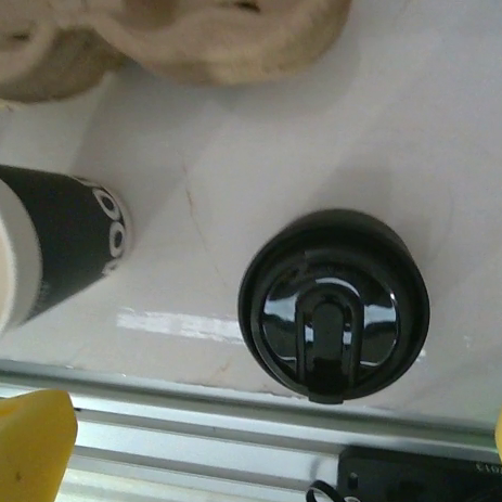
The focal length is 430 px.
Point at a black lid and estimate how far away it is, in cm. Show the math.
Pixel: (333, 300)
Opposite edges: (292, 226), (375, 392)
Size in the image = √((375 - 292)² + (392 - 226)²) = 186 px
Actual size ≈ 8.5 cm
Depth = focal length × actual size / size in the image = 430 × 8.5 / 186 = 19.7 cm
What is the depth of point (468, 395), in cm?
24.3
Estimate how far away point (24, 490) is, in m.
0.078
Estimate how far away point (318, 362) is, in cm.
19.0
